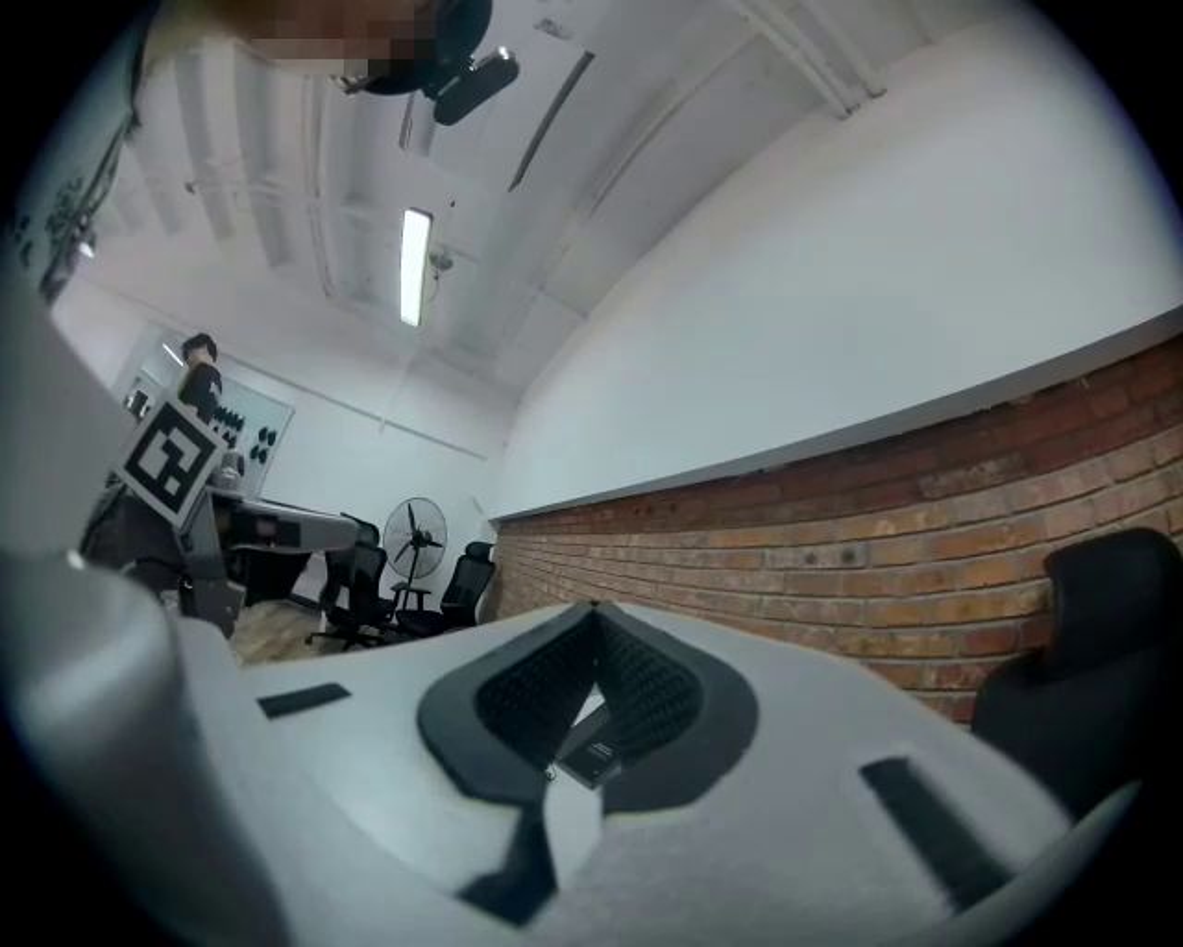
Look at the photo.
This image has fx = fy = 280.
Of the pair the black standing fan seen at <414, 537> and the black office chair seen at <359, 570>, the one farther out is the black standing fan.
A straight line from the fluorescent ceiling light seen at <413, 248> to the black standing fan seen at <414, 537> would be 247 cm long.
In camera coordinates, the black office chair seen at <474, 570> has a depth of 226 cm.
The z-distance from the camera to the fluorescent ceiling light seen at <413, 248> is 151 cm.
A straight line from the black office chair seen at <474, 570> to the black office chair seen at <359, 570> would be 95 cm long.
